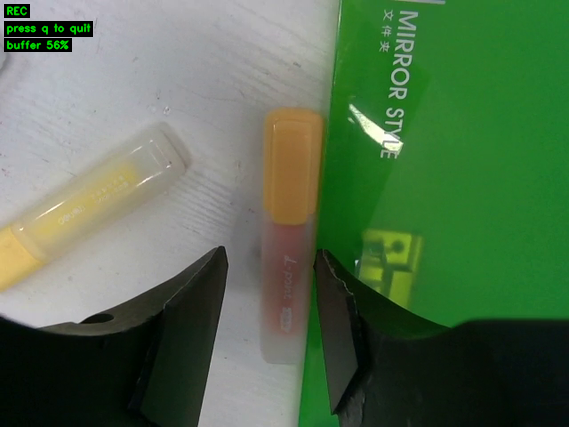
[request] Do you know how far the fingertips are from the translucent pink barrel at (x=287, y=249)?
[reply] 0.9 cm
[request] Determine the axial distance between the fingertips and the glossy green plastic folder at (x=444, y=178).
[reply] 2.3 cm
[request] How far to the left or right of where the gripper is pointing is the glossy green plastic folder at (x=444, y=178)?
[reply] Right: 7.3 cm
